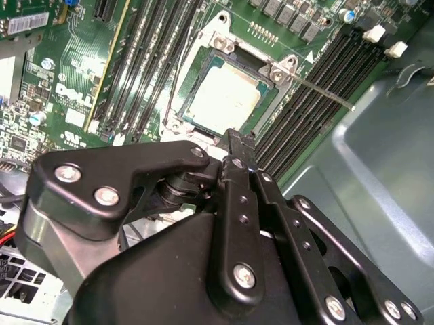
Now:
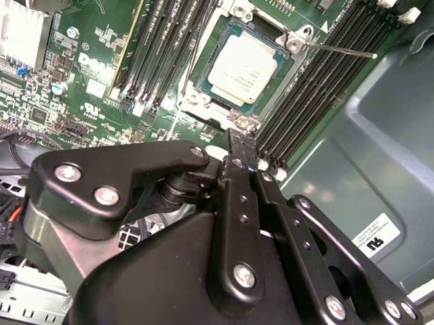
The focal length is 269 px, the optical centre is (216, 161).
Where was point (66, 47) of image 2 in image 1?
[42, 78]
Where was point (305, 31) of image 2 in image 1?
[289, 61]
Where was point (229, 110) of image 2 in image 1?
[213, 138]
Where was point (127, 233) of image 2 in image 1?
hidden
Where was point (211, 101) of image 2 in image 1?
[194, 130]
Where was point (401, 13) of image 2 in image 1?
[387, 47]
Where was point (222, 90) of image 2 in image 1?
[204, 120]
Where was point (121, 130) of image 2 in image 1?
hidden
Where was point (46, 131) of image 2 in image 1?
[27, 158]
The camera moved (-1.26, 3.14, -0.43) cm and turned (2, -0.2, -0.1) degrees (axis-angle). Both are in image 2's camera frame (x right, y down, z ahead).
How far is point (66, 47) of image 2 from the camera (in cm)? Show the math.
Same point in image 1: (42, 78)
Lens distortion: small
With the camera's turn undone = (42, 78) rotated by (-2, 0.2, 0.1) degrees = (45, 88)
Parallax in y = 88 - 47 = 41 px
Pixels from centre = 88 - 161 = -73 px
Depth = (focal length * move down - pixels from centre * move ahead) / parallax = (269 * 3.14 - (-73) * (-0.43)) / 41 = (844.66 - 31.39) / 41 = 813.27 / 41 = 19.8 cm
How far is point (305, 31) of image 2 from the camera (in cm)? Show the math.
Same point in image 1: (289, 61)
Lens distortion: small
With the camera's turn undone = (289, 61) rotated by (-2, 0.2, 0.1) degrees = (289, 72)
Parallax in y = 72 - 31 = 41 px
Pixels from centre = 72 - 161 = -89 px
Depth = (focal length * move down - pixels from centre * move ahead) / parallax = (269 * 3.14 - (-89) * (-0.43)) / 41 = (844.66 - 38.27) / 41 = 806.39 / 41 = 19.7 cm
